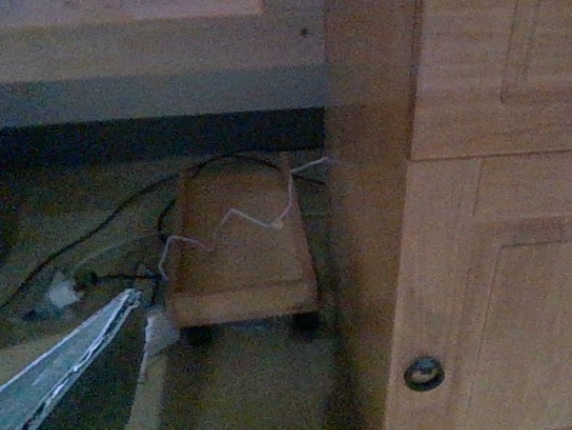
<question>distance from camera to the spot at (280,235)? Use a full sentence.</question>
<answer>The camera is separated from the spot at (280,235) by 1153 mm.</answer>
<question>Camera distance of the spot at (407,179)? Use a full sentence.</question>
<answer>Relative to the camera, the spot at (407,179) sits at a depth of 432 mm.</answer>
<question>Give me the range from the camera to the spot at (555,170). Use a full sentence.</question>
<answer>Relative to the camera, the spot at (555,170) sits at a depth of 435 mm.</answer>
